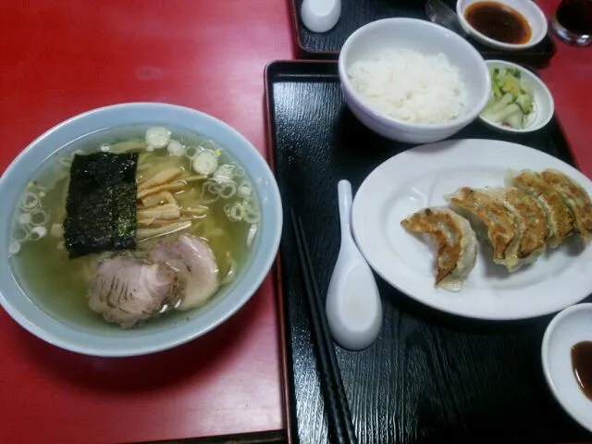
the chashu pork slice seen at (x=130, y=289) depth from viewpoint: 19.1 inches
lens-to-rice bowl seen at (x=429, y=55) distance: 26.0 inches
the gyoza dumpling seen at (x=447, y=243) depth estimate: 21.6 inches
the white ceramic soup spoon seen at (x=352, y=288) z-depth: 20.8 inches
